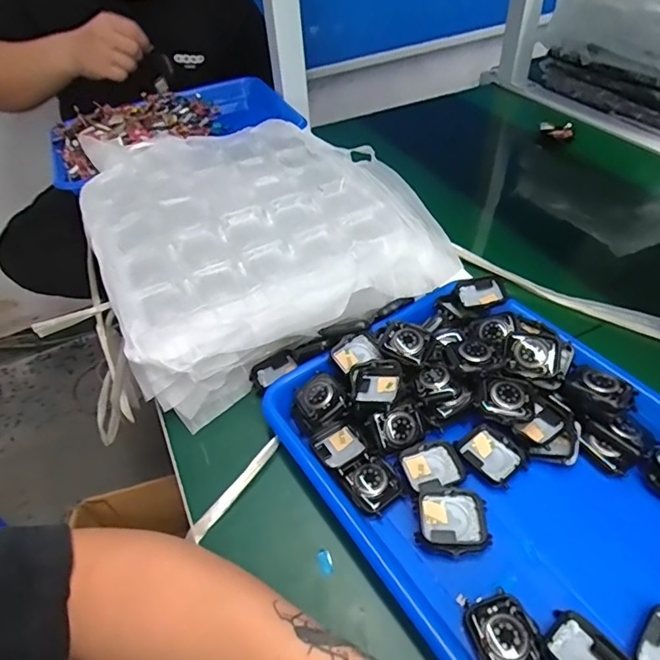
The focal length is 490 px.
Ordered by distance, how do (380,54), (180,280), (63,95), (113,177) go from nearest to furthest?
(180,280)
(113,177)
(63,95)
(380,54)

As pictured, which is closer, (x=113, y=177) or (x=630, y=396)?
(x=630, y=396)

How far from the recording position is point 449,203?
1016 millimetres

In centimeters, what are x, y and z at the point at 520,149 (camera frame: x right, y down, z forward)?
(37.0, -35.2, 94.8)

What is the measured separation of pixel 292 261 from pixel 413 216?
0.417 ft

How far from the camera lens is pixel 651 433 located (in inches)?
14.28

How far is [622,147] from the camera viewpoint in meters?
0.711

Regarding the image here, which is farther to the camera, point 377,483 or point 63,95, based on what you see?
point 63,95

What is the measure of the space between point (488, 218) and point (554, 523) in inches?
32.43

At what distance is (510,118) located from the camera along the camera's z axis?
917 mm

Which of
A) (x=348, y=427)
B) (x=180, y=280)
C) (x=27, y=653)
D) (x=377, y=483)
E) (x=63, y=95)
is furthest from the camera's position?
(x=63, y=95)

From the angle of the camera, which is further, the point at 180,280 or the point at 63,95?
the point at 63,95

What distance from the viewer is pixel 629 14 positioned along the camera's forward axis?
0.690m

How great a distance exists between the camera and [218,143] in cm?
60.0

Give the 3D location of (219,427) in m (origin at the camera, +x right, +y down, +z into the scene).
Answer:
(-0.094, 0.083, 0.414)

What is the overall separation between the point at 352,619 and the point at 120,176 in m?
0.509

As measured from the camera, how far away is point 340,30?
48.35 inches

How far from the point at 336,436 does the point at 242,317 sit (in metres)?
0.121

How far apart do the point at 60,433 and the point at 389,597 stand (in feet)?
4.126

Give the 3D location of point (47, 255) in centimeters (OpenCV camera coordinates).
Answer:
(-53.1, -13.9, 91.6)

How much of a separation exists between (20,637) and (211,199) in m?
0.385

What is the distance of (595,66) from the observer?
0.784 meters

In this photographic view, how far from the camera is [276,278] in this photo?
1.374 ft
